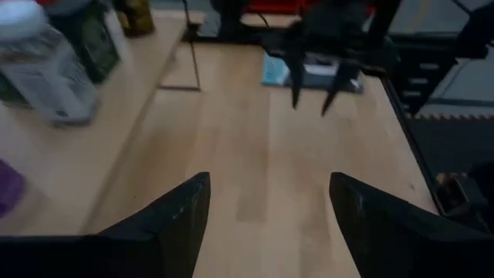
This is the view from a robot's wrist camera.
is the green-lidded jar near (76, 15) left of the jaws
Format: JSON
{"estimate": true}

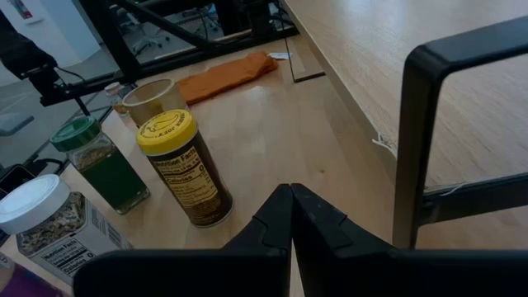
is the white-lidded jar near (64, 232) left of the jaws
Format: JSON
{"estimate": true}

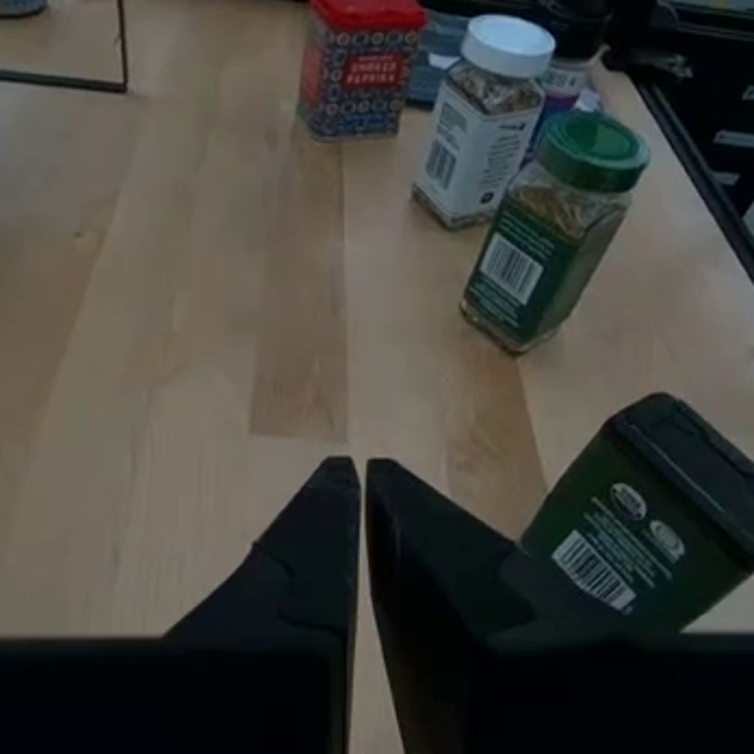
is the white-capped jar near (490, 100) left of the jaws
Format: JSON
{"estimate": false}

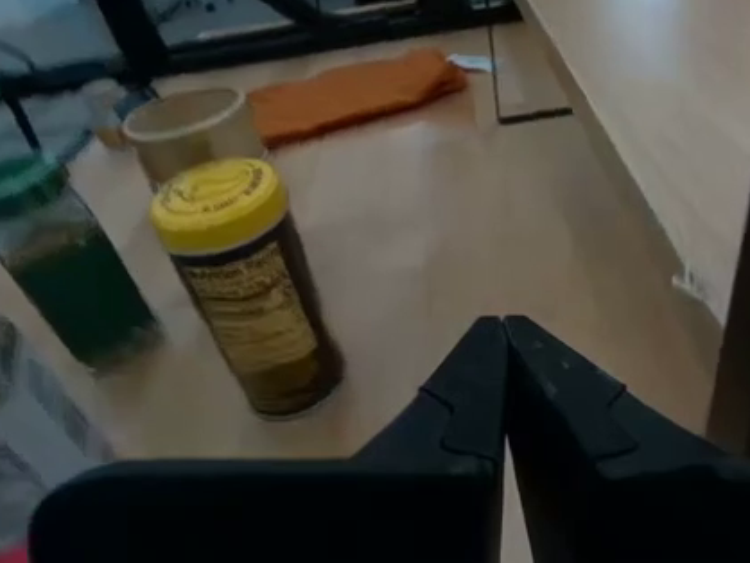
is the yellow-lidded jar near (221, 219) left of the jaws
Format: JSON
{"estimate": true}

